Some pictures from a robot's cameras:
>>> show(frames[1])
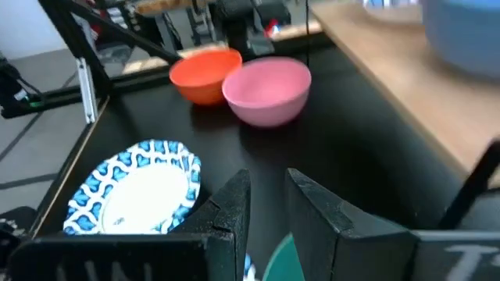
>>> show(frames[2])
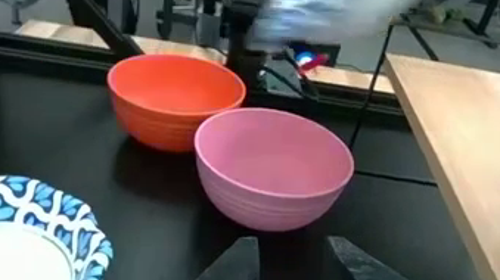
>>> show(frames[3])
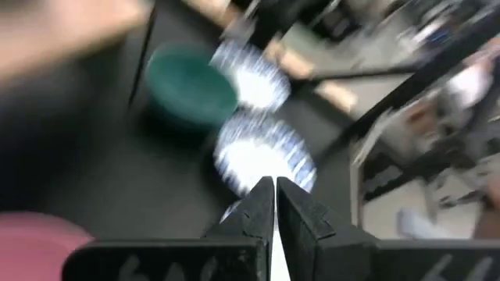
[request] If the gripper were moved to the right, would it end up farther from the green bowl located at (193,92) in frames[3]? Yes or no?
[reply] Yes.
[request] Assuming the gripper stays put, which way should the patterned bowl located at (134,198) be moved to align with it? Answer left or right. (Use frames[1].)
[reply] right
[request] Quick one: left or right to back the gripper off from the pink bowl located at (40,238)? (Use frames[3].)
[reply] right
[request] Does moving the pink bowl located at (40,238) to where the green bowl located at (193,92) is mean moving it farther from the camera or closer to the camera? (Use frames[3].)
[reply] farther
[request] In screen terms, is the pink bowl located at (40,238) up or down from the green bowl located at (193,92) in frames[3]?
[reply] down
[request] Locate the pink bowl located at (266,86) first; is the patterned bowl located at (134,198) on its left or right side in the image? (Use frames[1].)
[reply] left
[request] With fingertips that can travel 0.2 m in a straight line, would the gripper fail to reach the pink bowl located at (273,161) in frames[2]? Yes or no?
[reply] Yes.
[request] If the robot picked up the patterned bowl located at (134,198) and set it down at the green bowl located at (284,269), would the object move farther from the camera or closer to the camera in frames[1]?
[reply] closer
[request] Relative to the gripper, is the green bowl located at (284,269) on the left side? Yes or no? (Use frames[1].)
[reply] No.
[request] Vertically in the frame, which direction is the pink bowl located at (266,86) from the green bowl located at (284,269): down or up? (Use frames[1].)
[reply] up
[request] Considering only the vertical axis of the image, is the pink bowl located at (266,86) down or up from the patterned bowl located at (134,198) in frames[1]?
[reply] up
